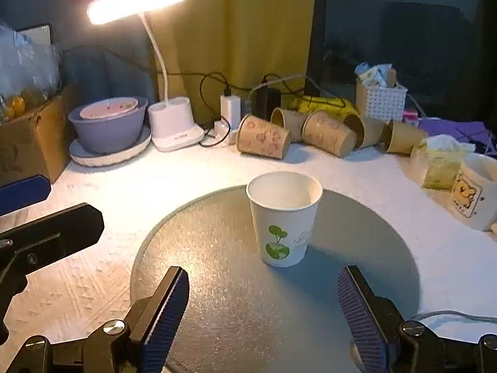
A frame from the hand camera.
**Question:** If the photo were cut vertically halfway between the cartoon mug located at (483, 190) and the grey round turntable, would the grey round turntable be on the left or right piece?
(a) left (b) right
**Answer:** a

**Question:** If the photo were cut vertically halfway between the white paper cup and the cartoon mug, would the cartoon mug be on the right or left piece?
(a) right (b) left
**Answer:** a

